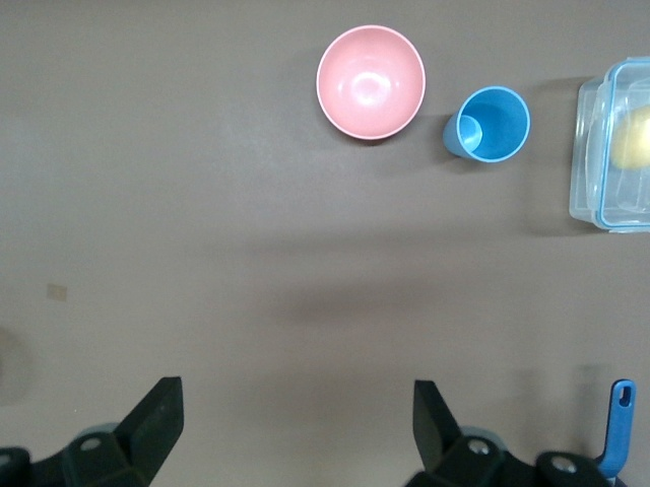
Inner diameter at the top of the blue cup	3 inches
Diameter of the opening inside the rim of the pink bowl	5 inches
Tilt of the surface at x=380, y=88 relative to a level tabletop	12 degrees
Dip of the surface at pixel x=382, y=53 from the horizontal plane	45 degrees
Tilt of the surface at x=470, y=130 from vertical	86 degrees
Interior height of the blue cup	4 inches
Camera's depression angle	81 degrees
